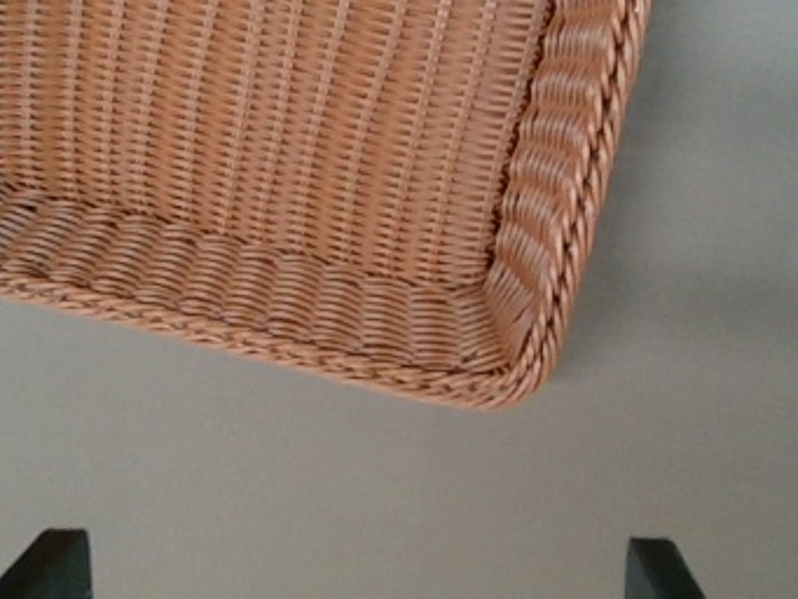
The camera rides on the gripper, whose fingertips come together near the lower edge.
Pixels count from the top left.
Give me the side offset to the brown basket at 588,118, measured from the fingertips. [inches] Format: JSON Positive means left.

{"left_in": -3.2}

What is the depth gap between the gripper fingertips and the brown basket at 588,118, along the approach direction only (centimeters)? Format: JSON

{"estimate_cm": 22.4}

